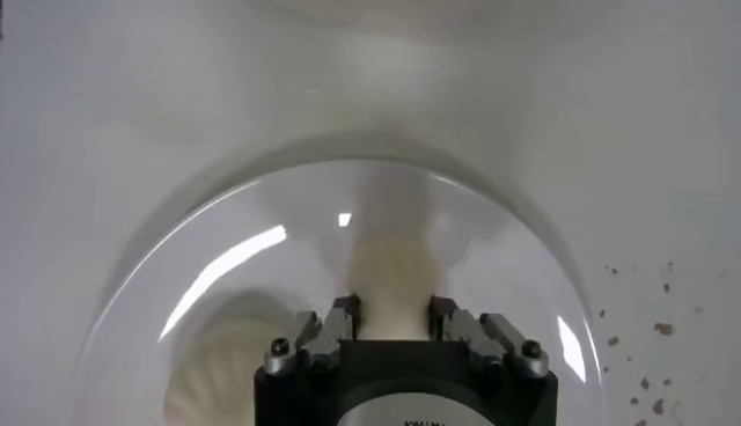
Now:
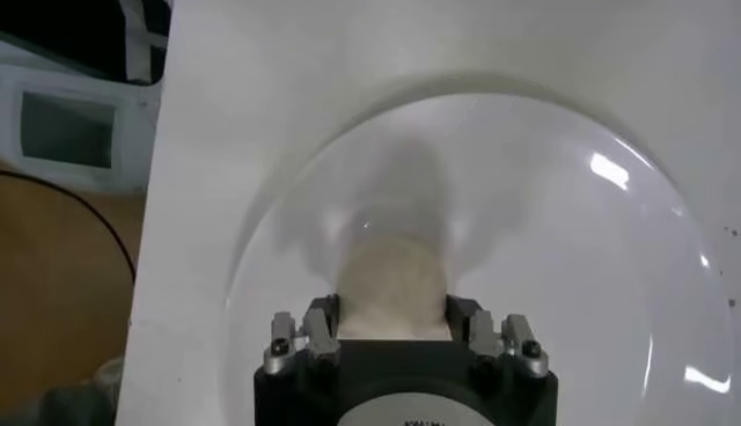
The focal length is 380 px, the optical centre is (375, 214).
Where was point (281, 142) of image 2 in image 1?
[135, 219]
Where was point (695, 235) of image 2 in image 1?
[567, 284]
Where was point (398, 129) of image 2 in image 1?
[248, 203]
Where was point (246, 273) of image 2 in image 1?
[89, 371]
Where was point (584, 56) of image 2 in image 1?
[453, 105]
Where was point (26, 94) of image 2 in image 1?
out of view
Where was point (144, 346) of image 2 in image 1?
out of view
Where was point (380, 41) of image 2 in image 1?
[236, 103]
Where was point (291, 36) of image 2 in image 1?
[137, 104]
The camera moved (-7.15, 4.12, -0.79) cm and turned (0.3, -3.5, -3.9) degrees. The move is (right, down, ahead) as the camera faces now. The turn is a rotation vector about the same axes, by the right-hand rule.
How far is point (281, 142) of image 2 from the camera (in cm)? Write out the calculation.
Same point in image 1: (135, 219)
Lens distortion: small
With the camera's turn undone = (135, 219) rotated by (-0.3, 3.5, 3.9) degrees = (166, 206)
Disparity in x = 166 - 281 = -115 px
Pixels from centre = 166 - 375 = -209 px
Depth = (focal length * move right - pixels from centre * move ahead) / disparity = (380 * (-7.15) - (-209) * (-0.79)) / (-115) = (-2717 - 165.11) / (-115) = -2882.11 / (-115) = 25.1 cm
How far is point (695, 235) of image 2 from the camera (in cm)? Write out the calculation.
Same point in image 1: (567, 284)
Lens distortion: small
With the camera's turn undone = (567, 284) rotated by (-0.3, 3.5, 3.9) degrees = (592, 303)
Disparity in x = 592 - 695 = -103 px
Pixels from centre = 592 - 375 = 217 px
Depth = (focal length * move right - pixels from centre * move ahead) / disparity = (380 * (-7.15) - 217 * (-0.79)) / (-103) = (-2717 - (-171.43)) / (-103) = -2545.57 / (-103) = 24.7 cm
